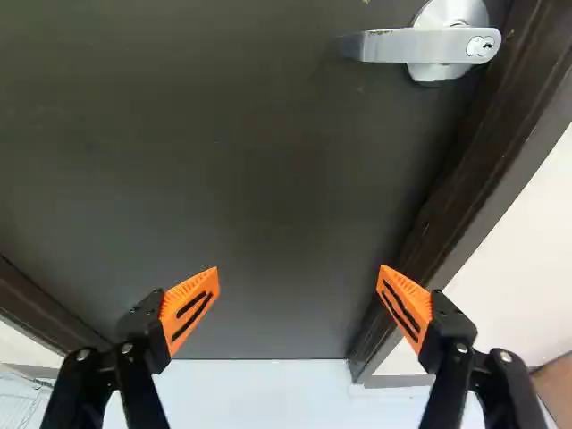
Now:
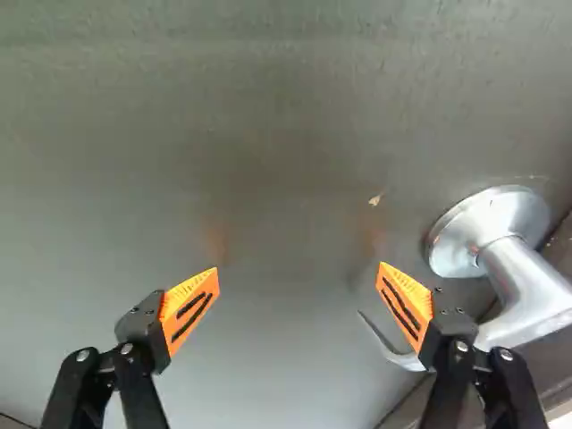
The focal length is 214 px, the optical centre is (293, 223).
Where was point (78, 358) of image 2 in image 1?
on the gripper
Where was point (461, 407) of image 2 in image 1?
on the gripper
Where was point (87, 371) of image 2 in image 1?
on the gripper
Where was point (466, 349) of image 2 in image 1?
on the gripper
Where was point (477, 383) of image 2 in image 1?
on the gripper
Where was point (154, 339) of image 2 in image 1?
on the gripper
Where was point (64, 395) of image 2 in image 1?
on the gripper
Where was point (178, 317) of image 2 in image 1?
on the gripper
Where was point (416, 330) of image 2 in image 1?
on the gripper
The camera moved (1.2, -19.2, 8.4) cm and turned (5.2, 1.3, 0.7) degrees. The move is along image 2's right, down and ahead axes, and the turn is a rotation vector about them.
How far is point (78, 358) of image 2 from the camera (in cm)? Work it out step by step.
Match in image 1: it moves with the camera, so can't triangulate
Depth ≈ 9.7 cm
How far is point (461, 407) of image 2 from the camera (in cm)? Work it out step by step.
Match in image 1: it moves with the camera, so can't triangulate
Depth ≈ 7.9 cm
